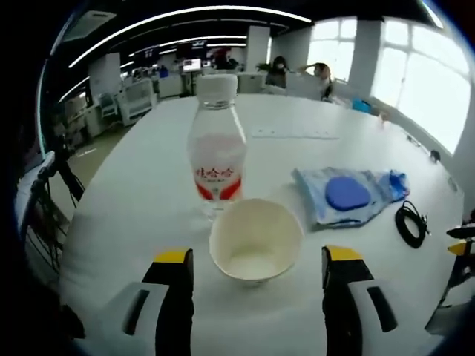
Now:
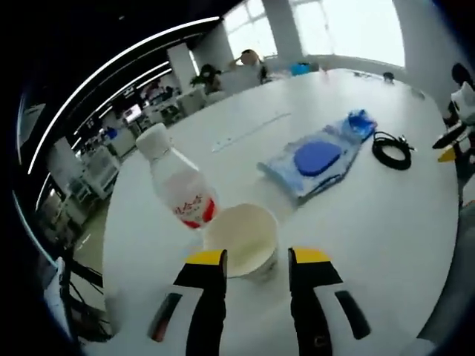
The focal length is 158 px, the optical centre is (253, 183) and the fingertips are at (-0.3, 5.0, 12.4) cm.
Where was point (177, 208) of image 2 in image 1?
[200, 169]
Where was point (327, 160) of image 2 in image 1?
[355, 202]
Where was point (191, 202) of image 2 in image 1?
[219, 172]
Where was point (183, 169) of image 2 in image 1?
[229, 133]
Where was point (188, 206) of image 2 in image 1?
[214, 174]
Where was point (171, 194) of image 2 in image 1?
[196, 153]
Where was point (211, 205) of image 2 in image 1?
[235, 185]
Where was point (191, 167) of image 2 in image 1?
[239, 135]
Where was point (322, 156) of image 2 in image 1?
[352, 196]
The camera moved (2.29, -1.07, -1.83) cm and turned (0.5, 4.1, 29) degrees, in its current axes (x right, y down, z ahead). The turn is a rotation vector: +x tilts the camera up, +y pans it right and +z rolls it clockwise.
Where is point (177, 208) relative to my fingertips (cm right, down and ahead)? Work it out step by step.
In image 1: (200, 169)
Lens distortion: too large to triangulate
Estimated depth ~ 14.2 cm
Right of the camera ~ -7.6 cm
Down from the camera ~ 2.6 cm
From the fingertips = (right, down, depth) - fingertips = (-7.6, 2.6, 14.2) - (-0.3, 5.0, 12.4) = (-7.3, -2.4, 1.8) cm
Would closing now pinch that exact spot? no
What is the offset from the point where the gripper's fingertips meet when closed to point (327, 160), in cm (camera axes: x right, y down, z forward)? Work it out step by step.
In image 1: (355, 202)
Lens distortion: too large to triangulate
Estimated depth ~ 26.7 cm
Right of the camera ~ 13.8 cm
Down from the camera ~ -4.2 cm
From the fingertips = (right, down, depth) - fingertips = (13.8, -4.2, 26.7) - (-0.3, 5.0, 12.4) = (14.1, -9.2, 14.3) cm
Would closing now pinch that exact spot? no
